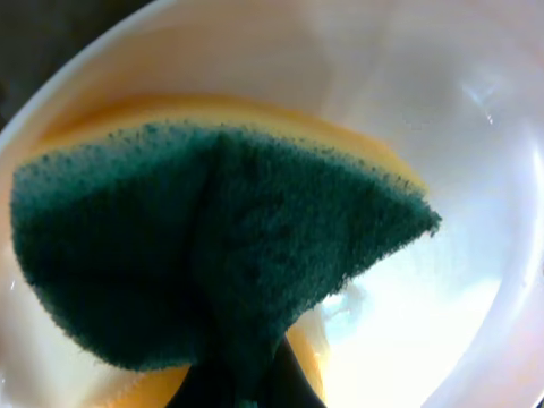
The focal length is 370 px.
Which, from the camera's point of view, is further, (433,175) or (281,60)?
(433,175)

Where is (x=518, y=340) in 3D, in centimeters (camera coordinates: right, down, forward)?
(9.5, 5.3, 14.6)

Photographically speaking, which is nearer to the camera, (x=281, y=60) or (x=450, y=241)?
(x=281, y=60)

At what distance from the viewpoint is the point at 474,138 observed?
11.3cm

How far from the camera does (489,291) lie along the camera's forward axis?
139 mm

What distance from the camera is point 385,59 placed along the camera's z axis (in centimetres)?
9.4

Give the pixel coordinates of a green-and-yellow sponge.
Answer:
(214, 249)

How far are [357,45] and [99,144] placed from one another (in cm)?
6.4

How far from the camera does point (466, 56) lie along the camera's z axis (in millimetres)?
99

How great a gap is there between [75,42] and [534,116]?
4.91 inches

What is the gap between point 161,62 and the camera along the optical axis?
7.7cm

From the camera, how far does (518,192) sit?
12.5 centimetres

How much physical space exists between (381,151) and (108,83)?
7.2 cm

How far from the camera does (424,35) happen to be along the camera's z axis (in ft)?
0.306

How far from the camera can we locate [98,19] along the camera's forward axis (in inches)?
2.73

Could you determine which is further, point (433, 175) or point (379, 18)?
point (433, 175)

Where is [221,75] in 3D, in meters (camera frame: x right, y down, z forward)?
(-0.012, -0.029, 0.083)

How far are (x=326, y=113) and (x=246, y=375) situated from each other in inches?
2.59
